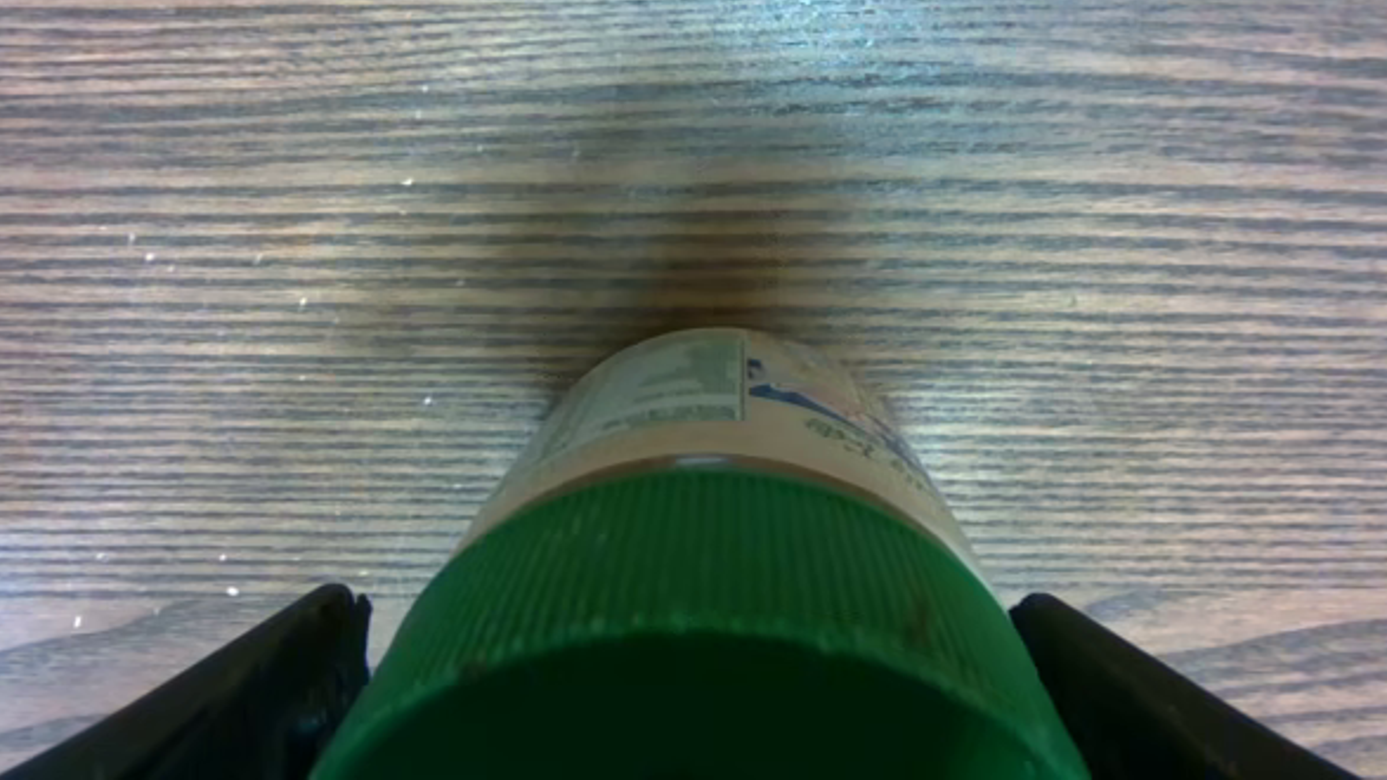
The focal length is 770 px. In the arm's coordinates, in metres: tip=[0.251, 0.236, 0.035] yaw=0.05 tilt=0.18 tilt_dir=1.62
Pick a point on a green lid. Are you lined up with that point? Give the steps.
Green lid: pixel (700, 625)
Where the gripper would land: (707, 489)
Gap right in the image: about 0.000 m
Gap up in the image: about 0.027 m (measured in the arm's xy plane; from this camera angle, the point appears below the landing spot)
Image right, in the arm's axes = (cos(yaw), sin(yaw)) = (cos(0.05), sin(0.05)) = (0.999, 0.050)
Image up, in the arm's axes = (-sin(yaw), cos(yaw)) = (-0.050, 0.999)
Move = gap right * image right + gap up * image up = 0.000 * (0.999, 0.050) + 0.027 * (-0.050, 0.999) = (-0.001, 0.027) m
New position = tip + move = (0.251, 0.236) + (-0.001, 0.027) = (0.250, 0.263) m
Length of the move = sqrt((-0.001)^2 + 0.027^2) = 0.027 m
Lined up (within 0.02 m)? 0.027 >= 0.02, so no
